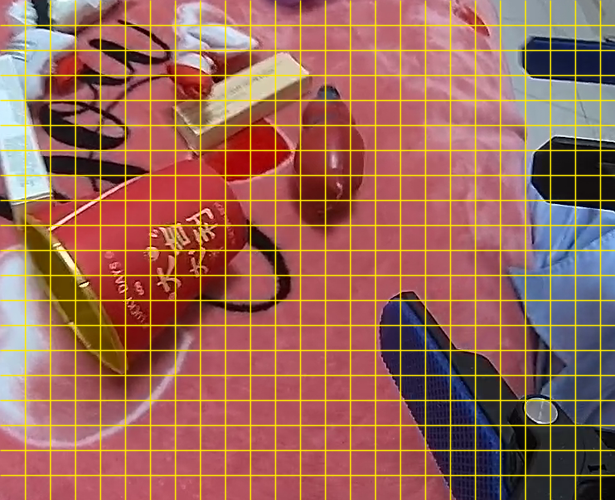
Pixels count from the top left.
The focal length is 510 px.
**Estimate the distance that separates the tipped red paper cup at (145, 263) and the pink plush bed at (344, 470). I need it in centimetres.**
Around 12.7 centimeters

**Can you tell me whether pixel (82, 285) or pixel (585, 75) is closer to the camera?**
Pixel (82, 285)

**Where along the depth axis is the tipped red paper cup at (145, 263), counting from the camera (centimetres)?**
Around 18.5 centimeters

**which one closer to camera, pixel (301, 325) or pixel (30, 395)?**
Pixel (30, 395)

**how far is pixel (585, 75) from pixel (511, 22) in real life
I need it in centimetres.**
Around 149.2 centimeters

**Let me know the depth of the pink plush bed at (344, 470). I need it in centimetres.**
Around 21.5 centimeters

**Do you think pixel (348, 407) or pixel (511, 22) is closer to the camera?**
Pixel (348, 407)

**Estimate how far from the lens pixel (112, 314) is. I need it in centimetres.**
Around 17.5 centimeters

